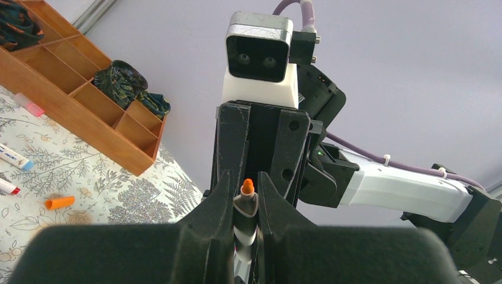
If this photo were mirrored horizontally, on which side of the gripper would the blue cap at pixel <28, 165> appear, left or right?
A) right
B) left
Answer:
A
As the wrist camera sees it, which direction, right or left, brings the gripper toward contact with the orange cap at pixel <56, 203>?
A) right
B) left
Answer:
B
Hooking the orange cap at pixel <56, 203> and towing it rightward across the picture would take it which way, away from the centre or toward the centre?
A) away from the centre
B) toward the centre
Answer:
B
Tapping the blue cap at pixel <28, 165> on its right edge sends it which way, toward the centre or away from the centre of the image?
A) away from the centre
B) toward the centre
Answer:
A
